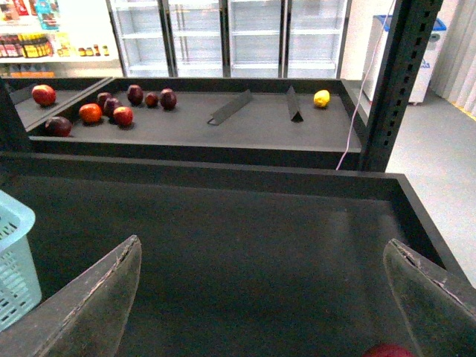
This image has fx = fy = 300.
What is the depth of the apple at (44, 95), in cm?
148.5
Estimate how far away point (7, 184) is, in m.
0.861
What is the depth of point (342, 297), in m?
0.542
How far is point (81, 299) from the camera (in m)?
0.069
